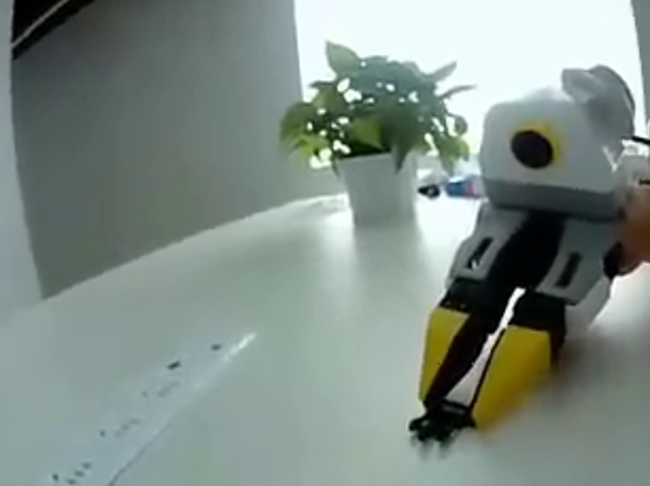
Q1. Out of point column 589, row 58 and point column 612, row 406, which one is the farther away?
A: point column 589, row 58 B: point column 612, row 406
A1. A

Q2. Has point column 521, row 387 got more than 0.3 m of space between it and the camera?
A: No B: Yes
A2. A

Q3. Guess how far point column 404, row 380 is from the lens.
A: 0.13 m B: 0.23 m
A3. B

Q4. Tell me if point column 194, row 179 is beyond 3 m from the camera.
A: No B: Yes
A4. A

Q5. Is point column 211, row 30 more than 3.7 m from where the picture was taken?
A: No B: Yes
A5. A

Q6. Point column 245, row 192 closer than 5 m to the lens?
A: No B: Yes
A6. B

